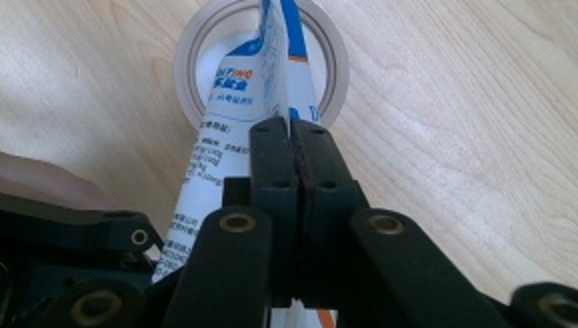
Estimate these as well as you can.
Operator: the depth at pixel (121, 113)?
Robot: 0.27m
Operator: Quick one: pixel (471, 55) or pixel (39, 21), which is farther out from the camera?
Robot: pixel (471, 55)
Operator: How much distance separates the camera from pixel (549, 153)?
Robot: 0.32m
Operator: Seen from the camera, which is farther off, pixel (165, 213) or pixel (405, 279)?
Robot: pixel (165, 213)
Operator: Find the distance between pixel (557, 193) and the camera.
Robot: 0.32m
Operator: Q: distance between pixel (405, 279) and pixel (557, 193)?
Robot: 0.30m
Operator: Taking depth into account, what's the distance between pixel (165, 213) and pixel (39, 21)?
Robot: 0.15m
